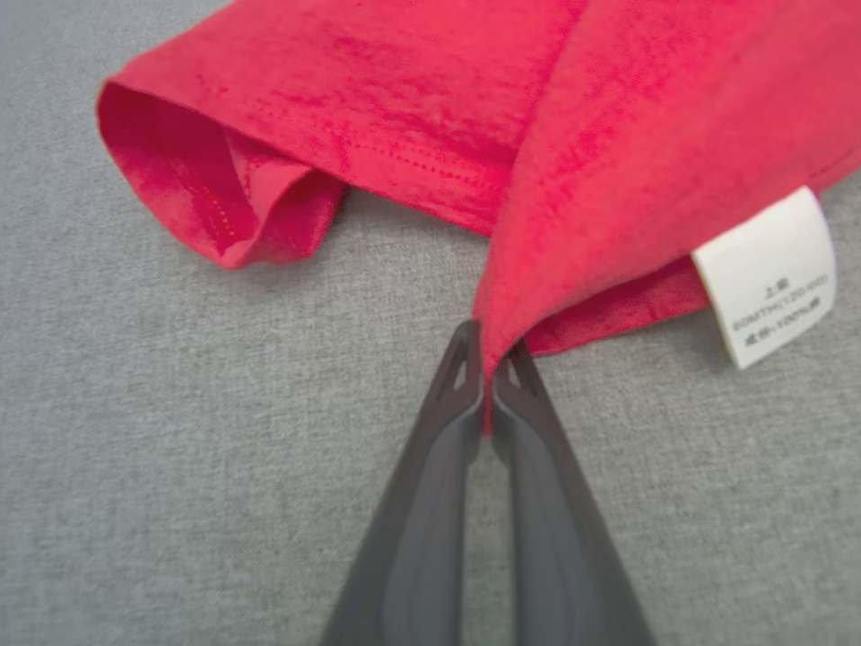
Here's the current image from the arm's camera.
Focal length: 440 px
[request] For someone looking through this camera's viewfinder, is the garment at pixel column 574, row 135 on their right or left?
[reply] Right.
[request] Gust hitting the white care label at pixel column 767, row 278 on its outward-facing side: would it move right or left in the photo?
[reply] Left.
